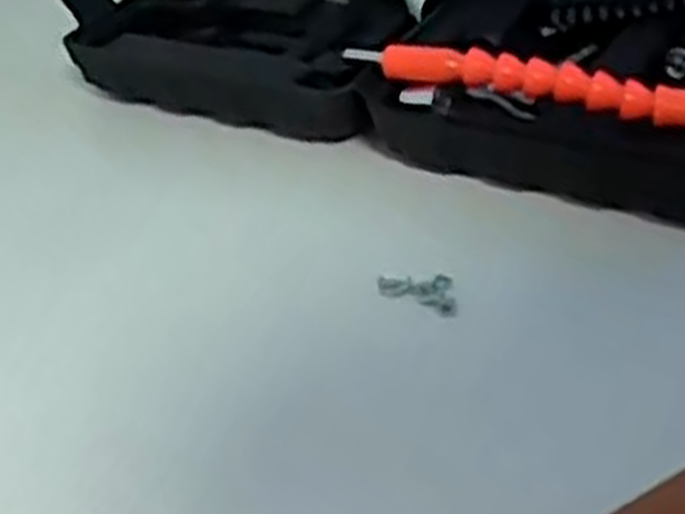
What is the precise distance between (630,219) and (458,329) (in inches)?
3.26

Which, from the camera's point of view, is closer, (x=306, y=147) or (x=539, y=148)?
(x=539, y=148)

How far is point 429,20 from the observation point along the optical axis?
533 millimetres

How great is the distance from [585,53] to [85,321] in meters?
0.25

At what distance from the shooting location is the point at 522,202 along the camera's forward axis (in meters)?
0.45

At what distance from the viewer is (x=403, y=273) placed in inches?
16.55

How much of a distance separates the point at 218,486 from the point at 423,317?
0.09 meters

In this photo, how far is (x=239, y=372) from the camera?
15.98 inches

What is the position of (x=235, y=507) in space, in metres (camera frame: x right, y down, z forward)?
(-0.033, 0.076, 0.358)

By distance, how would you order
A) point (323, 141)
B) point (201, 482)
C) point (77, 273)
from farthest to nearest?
point (323, 141), point (77, 273), point (201, 482)

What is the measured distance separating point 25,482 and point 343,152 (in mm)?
202

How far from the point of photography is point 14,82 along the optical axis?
0.55 metres

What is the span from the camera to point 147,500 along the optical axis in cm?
36.6

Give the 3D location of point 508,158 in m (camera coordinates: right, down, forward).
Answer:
(0.065, -0.039, 0.445)

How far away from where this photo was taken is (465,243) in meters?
0.43

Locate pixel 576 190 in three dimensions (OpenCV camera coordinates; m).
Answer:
(0.090, -0.026, 0.437)

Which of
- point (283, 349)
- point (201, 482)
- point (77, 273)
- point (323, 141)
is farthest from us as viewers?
point (323, 141)

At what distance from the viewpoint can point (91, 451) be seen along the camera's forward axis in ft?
1.26

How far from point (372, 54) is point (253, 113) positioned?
6.6 cm

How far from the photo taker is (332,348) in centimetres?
40.5

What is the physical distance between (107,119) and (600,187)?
0.805 feet

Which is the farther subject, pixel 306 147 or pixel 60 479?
pixel 306 147
